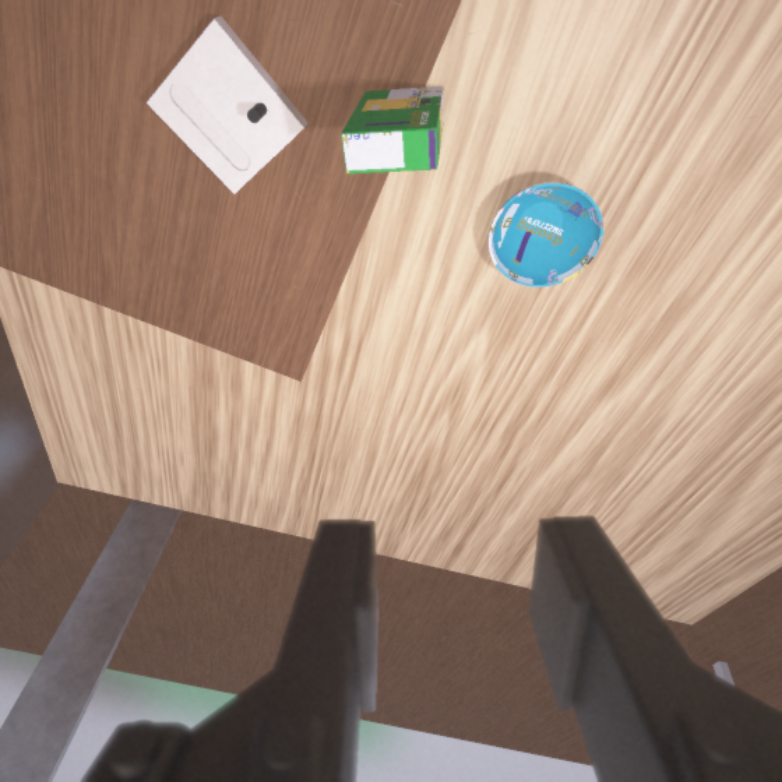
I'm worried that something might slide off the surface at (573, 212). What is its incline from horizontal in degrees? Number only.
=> 38
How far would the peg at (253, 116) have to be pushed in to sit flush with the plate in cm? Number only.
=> 1.8
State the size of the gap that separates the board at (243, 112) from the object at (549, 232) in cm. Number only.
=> 15.8
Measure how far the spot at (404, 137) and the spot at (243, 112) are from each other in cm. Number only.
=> 15.4
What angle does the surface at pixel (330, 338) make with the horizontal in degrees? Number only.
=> 0
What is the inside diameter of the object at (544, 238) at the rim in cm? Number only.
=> 8.2
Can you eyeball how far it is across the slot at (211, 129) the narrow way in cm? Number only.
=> 1.7
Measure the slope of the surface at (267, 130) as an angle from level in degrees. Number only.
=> 0
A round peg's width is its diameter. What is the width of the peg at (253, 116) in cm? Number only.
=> 0.9
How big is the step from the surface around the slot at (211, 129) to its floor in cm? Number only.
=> 0.4
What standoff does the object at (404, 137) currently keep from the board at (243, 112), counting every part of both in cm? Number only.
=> 4.7
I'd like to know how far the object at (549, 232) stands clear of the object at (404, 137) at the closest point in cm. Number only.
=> 6.9
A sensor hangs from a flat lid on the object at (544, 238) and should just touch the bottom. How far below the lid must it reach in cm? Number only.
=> 2.9
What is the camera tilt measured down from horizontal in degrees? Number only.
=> 47
